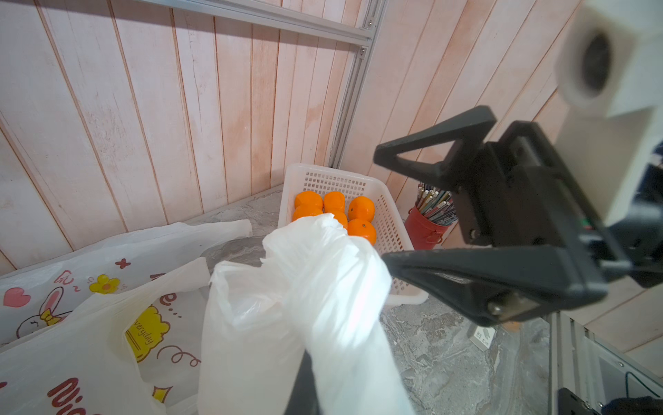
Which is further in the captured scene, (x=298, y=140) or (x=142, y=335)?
(x=298, y=140)

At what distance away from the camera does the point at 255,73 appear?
483mm

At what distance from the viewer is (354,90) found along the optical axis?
0.697m

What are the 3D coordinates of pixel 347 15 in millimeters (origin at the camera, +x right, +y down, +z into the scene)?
(53, -449, 567)

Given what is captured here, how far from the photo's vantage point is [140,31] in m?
0.328

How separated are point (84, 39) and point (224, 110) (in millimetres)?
209

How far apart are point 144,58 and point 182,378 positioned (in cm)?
42.4

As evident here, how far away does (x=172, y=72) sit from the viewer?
382 millimetres

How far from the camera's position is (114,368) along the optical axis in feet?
0.914

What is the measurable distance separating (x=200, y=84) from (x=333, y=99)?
0.380m

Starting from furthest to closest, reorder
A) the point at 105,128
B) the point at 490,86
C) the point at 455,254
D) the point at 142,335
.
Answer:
the point at 490,86 > the point at 105,128 > the point at 142,335 > the point at 455,254

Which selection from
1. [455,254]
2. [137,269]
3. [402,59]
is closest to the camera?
[455,254]

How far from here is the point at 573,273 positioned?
9.2 cm

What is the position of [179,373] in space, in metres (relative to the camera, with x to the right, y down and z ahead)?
(-0.185, 0.192, 0.295)

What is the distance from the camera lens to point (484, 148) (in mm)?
165

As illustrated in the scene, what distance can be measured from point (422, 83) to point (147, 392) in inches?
29.96

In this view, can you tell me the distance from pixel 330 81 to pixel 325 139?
0.169 m

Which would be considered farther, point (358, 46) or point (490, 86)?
point (358, 46)

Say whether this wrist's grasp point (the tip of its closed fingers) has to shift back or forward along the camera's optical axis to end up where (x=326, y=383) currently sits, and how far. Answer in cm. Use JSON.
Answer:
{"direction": "back", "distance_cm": 2.8}

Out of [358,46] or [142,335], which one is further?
[358,46]

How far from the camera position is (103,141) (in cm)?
35.1

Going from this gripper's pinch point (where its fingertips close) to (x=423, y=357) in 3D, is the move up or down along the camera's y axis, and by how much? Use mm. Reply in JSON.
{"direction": "down", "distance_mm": 190}

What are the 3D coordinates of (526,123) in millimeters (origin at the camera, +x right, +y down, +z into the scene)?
(129, -53, 149)

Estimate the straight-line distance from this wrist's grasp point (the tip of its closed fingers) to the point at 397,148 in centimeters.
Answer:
11.9

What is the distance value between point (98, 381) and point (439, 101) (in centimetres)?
77.8

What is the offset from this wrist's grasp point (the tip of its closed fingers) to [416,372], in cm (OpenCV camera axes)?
(15.3, 20.1, 29.4)

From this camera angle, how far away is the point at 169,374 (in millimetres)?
291
